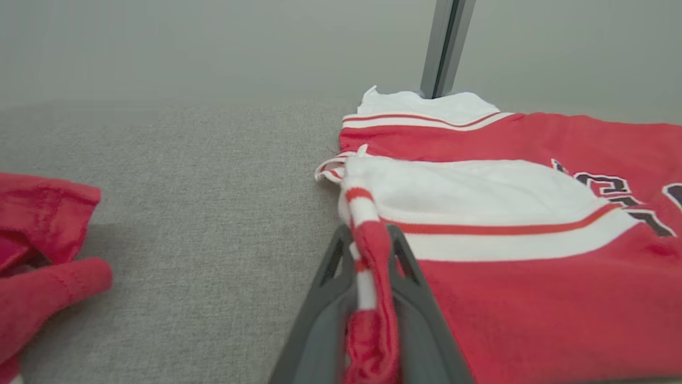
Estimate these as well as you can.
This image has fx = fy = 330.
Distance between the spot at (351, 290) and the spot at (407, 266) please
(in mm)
17 mm
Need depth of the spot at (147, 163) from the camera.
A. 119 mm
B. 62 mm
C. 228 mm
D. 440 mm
C
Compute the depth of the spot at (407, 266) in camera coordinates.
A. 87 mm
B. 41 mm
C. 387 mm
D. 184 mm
A
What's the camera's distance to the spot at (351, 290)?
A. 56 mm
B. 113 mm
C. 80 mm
C
